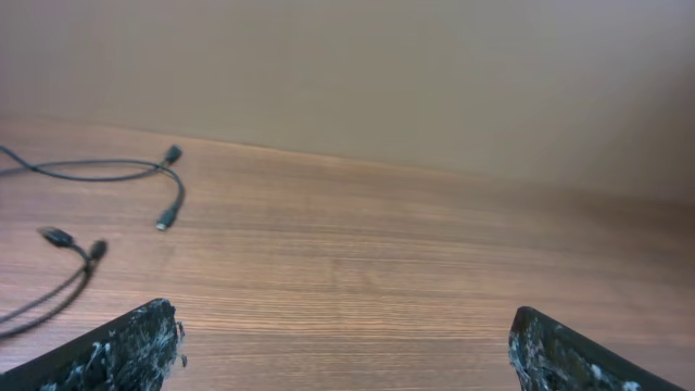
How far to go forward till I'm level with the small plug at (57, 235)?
0.208 meters
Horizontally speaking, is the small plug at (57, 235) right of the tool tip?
no
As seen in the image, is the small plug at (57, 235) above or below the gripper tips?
above
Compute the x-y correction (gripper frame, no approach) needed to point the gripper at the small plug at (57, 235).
0.275 meters left, then 0.106 meters down
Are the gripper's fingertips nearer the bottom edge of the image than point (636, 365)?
no
